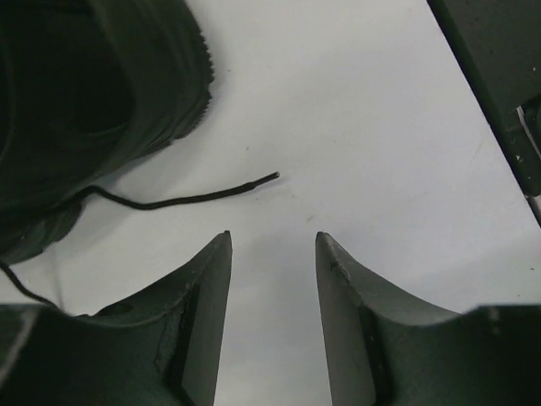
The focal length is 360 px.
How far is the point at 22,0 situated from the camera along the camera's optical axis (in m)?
0.099

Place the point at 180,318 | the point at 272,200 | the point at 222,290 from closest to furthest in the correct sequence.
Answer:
the point at 180,318, the point at 222,290, the point at 272,200

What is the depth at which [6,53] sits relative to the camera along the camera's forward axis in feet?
0.329

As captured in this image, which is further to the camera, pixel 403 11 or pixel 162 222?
pixel 162 222

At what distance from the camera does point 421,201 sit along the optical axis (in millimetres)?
177

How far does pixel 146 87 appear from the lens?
0.455 ft

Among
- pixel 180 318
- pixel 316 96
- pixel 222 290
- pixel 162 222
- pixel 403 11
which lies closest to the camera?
pixel 180 318

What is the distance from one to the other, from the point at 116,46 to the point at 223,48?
6.3 centimetres

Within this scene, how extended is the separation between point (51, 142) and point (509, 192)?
0.193 meters

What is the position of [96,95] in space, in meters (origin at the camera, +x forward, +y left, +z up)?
(0.126, 0.061, 0.038)

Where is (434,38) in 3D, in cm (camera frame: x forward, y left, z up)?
(15.1, -7.0, 7.1)

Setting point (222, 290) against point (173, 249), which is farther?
point (173, 249)

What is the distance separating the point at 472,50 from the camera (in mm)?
147

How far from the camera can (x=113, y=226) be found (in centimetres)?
22.9

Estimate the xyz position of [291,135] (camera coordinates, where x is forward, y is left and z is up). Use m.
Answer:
(0.181, -0.010, 0.034)

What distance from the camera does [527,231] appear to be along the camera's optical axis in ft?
0.553

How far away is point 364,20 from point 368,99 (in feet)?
0.111

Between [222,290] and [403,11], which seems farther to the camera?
[403,11]

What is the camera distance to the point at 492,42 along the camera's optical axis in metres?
0.144

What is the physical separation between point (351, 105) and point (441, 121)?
1.63 inches

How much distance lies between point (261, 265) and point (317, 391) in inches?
3.91

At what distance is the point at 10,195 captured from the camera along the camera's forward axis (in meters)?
0.147

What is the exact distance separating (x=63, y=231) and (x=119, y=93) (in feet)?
0.474
